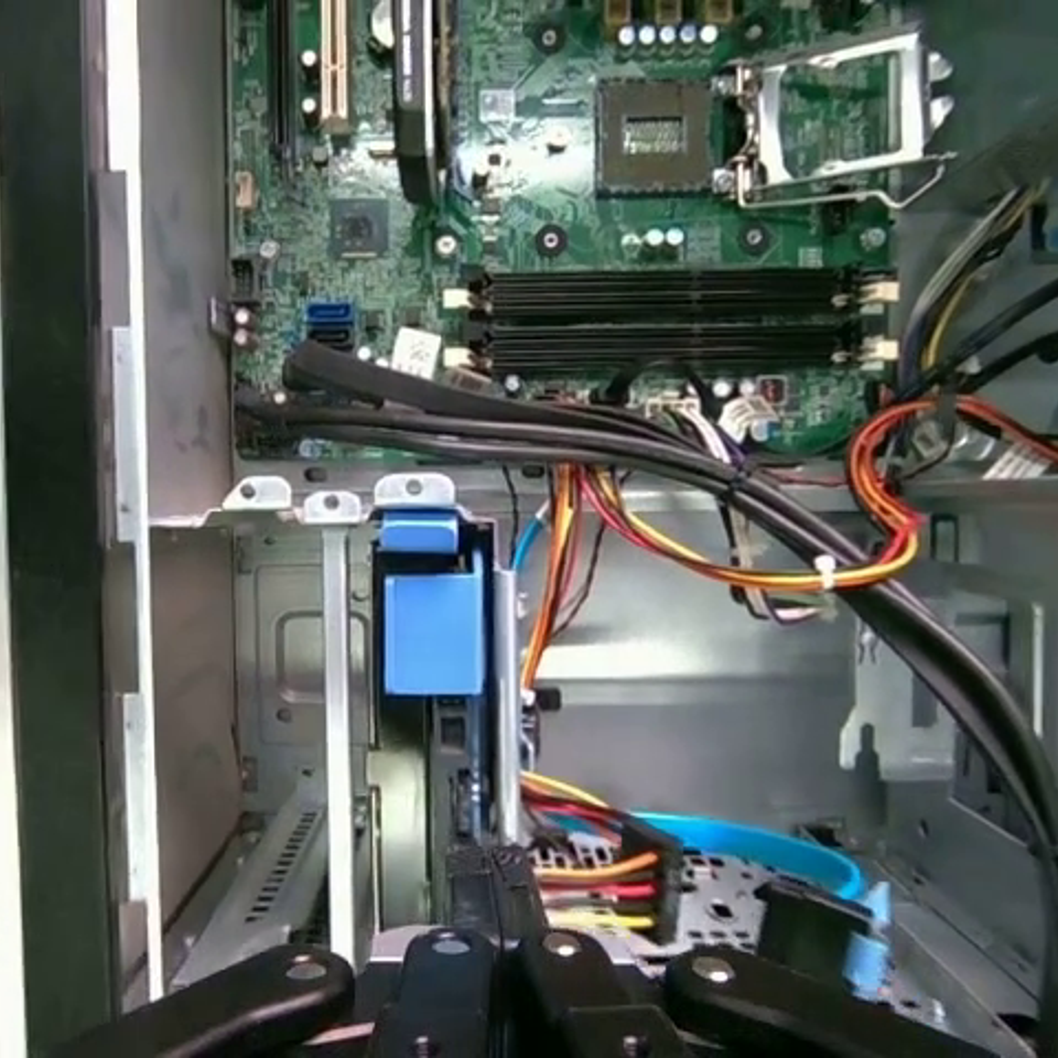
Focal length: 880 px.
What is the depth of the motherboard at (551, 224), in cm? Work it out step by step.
Real span: about 24.5 cm
Edges: (231, 222), (890, 227)
Apparent span = sqrt((890 - 231)^2 + (227 - 222)^2) = 659 px
Distance = focal length * real span / apparent span = 880 * 24.5 / 659 = 32.7 cm
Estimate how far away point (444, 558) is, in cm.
19.2
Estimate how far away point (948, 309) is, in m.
0.312
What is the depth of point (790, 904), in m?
0.144
